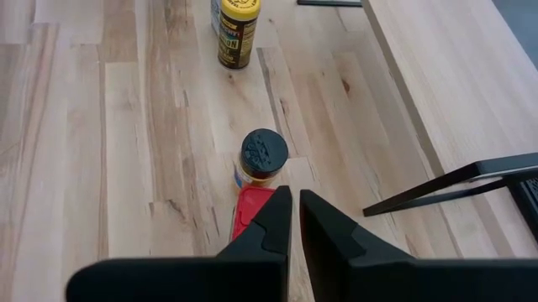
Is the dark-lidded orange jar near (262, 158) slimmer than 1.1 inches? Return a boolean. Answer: False
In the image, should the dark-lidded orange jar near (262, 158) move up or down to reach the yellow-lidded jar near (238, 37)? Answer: Up
